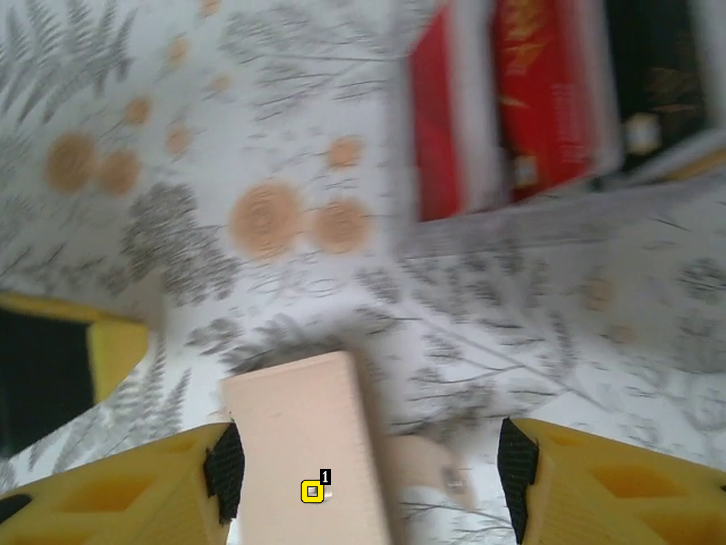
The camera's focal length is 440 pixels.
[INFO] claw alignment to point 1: left: 2.3 cm / down: 8.9 cm
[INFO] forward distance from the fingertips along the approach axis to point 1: 5.9 cm
